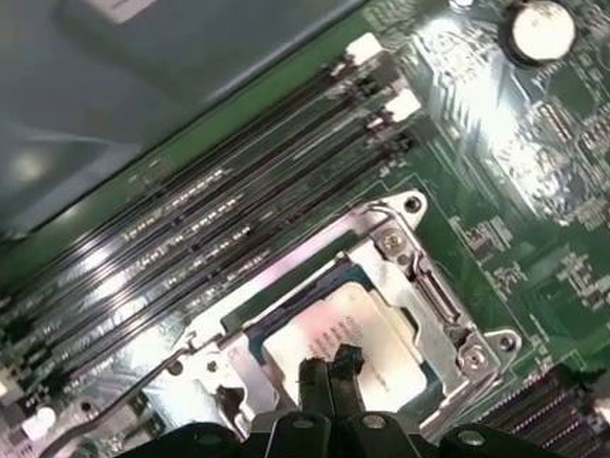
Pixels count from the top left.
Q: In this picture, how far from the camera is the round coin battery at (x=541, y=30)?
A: ~18.1 centimeters
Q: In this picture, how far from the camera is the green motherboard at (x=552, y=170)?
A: ~18.7 centimeters
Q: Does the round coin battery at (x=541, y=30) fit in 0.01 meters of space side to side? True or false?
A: False
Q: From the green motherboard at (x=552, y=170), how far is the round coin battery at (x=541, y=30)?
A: ~4.6 centimeters
